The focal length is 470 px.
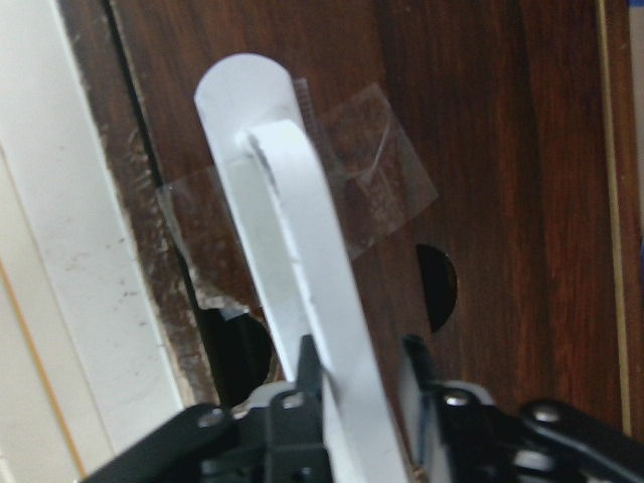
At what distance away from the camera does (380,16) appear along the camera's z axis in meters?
0.161

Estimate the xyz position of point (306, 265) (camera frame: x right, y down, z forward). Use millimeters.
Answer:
(-7, 7, 131)

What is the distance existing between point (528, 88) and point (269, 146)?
11.1cm

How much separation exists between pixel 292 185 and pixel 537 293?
0.127m

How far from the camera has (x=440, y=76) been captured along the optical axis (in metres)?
0.171

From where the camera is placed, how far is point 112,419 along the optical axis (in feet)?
0.539

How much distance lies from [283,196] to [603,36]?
150 millimetres

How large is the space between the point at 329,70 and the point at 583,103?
0.106 metres

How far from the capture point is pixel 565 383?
0.213 m

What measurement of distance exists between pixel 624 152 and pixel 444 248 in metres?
0.090

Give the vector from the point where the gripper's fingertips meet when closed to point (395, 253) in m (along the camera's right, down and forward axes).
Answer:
(0.013, -0.034, 0.019)

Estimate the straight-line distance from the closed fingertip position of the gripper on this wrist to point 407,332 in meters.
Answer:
0.032

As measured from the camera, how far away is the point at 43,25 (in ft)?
0.452

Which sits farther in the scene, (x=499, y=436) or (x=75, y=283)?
(x=75, y=283)

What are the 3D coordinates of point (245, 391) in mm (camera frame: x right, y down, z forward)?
(-31, 56, 173)

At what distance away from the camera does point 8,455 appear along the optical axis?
15.7 centimetres

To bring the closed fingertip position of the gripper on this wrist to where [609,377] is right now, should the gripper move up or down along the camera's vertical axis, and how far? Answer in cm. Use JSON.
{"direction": "down", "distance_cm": 2.6}

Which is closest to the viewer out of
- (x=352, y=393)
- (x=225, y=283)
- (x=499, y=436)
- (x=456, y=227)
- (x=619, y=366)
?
(x=499, y=436)

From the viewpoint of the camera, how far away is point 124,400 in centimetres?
16.4

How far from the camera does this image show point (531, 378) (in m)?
0.208

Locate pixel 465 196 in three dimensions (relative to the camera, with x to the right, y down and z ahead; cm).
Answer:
(5.2, -1.7, 18.3)

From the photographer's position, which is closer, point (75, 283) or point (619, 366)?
point (75, 283)

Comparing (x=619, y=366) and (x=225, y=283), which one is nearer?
(x=225, y=283)

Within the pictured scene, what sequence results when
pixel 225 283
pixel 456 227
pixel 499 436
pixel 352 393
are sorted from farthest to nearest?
pixel 456 227
pixel 225 283
pixel 352 393
pixel 499 436

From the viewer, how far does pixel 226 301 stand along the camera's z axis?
6.41 inches

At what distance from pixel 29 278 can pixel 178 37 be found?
0.089m

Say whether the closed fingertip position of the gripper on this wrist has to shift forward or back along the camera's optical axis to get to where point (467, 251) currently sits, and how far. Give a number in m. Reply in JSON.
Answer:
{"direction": "forward", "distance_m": 0.028}
